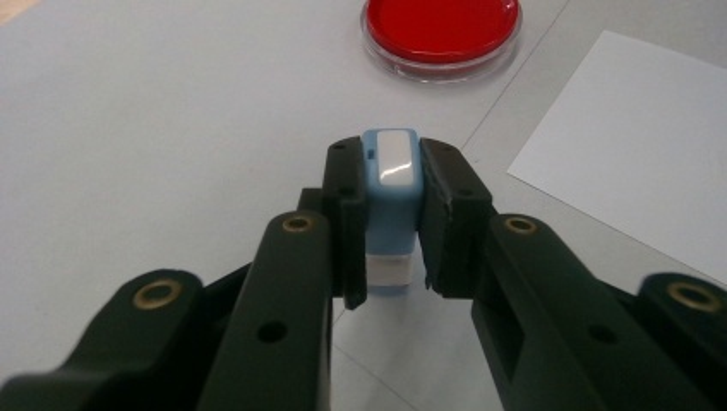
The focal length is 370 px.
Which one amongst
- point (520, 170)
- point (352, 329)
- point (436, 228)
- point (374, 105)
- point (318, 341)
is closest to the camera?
point (318, 341)

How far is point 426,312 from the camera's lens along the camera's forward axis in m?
0.131

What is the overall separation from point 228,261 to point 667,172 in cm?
17.8

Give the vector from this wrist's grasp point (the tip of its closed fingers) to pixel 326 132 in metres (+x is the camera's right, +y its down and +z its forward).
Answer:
(-0.022, -0.029, 0.064)

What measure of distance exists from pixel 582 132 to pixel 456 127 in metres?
0.053

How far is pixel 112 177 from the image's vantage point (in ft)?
0.559

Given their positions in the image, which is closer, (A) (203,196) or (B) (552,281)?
(B) (552,281)

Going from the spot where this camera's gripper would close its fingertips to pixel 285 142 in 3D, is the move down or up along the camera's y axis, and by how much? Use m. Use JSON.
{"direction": "up", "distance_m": 0.024}

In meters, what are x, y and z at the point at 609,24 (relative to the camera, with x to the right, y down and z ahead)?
(0.126, -0.093, 0.189)

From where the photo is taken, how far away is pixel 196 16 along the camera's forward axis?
0.221m

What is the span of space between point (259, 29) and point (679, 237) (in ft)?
0.722

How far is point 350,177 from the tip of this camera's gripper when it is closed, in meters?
0.017

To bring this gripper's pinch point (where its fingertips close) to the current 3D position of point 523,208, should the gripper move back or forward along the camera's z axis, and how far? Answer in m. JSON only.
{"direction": "forward", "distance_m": 0.038}

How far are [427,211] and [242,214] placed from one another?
0.289ft

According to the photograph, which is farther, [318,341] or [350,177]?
[350,177]

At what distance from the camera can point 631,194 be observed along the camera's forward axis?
0.144 meters

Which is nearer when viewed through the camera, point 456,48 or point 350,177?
point 350,177

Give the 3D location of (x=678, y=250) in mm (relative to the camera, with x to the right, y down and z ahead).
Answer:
(113, 16, 133)

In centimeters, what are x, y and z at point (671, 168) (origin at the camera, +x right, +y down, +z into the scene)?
(12.3, -1.5, 14.8)

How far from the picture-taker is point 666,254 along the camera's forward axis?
0.132 metres

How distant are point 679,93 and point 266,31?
8.12 inches

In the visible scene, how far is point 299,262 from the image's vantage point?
6.7cm

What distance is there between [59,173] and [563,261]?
0.690 ft

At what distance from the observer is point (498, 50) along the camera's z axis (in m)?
0.172

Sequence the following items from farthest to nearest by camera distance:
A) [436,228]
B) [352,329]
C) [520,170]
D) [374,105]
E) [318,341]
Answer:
[374,105] → [520,170] → [352,329] → [436,228] → [318,341]

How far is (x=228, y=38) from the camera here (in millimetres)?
209

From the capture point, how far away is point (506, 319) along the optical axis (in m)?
0.079
